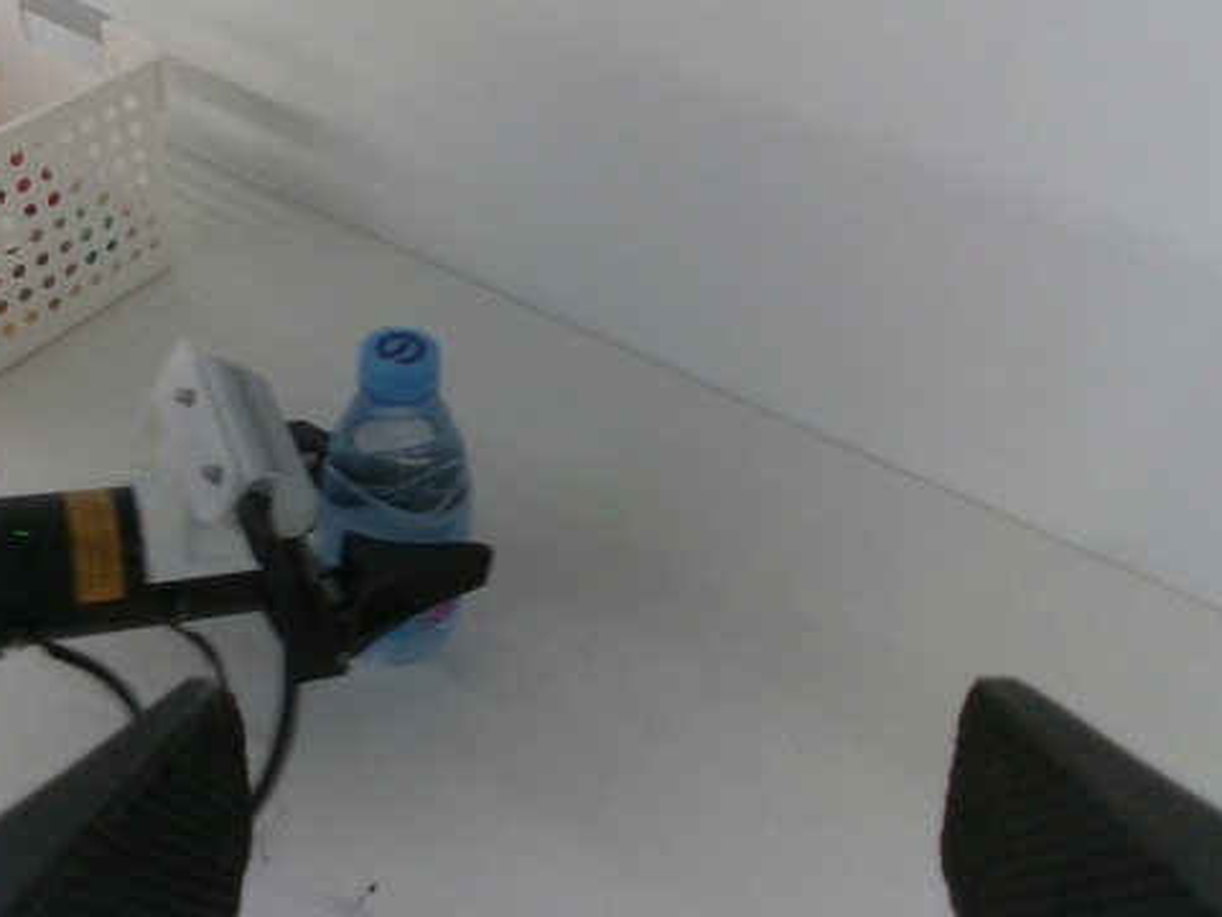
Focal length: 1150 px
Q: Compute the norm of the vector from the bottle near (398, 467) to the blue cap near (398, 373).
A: 4.4 centimeters
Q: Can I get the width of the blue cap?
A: 3.1 centimeters
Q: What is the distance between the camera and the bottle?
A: 45.9 centimeters
